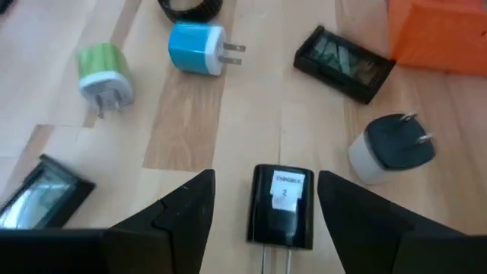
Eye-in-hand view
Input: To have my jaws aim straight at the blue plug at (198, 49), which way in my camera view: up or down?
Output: up
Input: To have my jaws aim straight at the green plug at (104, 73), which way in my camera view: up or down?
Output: up
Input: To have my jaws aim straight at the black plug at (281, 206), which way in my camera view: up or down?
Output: down
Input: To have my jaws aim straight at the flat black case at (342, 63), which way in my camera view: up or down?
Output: up
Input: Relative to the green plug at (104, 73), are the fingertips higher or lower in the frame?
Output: lower
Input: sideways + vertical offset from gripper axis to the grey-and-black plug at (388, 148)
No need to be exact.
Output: right by 6 centimetres, up by 1 centimetre
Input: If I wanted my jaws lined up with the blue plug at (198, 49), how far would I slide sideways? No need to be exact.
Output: left by 4 centimetres
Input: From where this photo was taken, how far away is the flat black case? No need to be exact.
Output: 17 centimetres
